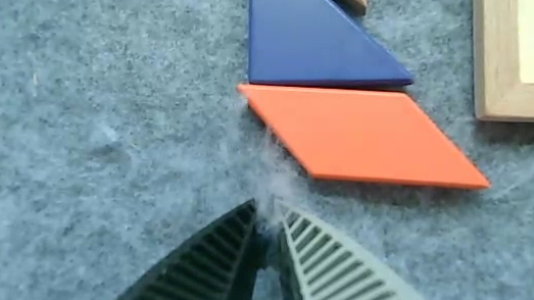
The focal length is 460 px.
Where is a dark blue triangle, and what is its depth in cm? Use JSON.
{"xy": [304, 40], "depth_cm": 13.0}
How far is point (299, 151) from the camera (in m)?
0.126
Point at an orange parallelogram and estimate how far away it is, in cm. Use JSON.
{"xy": [345, 134], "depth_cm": 12.6}
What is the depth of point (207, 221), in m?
0.134
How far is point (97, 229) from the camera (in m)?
0.135
